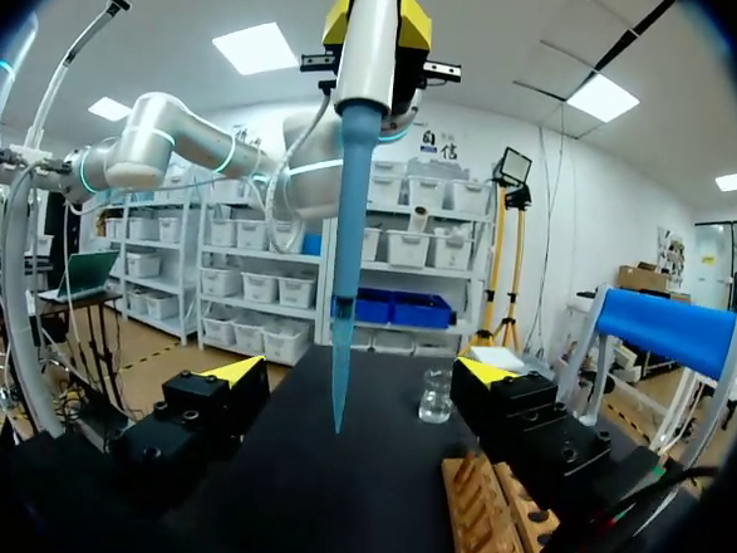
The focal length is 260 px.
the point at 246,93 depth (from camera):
2.13 m
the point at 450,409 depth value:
0.40 m
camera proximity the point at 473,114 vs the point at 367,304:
the point at 367,304
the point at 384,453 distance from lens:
0.32 m
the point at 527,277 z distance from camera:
2.24 m
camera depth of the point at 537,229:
2.20 m
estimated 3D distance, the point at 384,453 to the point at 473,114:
2.85 m
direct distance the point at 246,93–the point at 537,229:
3.34 m
